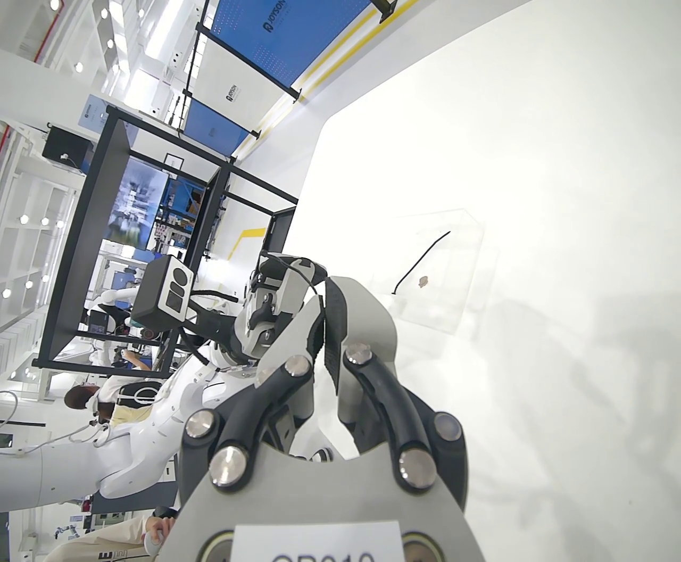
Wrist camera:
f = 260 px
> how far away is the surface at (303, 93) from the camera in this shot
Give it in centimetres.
about 303.5 cm
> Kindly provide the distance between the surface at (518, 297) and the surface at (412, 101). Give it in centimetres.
about 36.5 cm
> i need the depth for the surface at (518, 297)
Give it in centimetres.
about 21.6 cm
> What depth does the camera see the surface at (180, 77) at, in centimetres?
about 381.4 cm
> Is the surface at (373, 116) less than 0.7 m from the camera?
yes
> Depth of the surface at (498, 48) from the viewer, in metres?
about 0.288 m
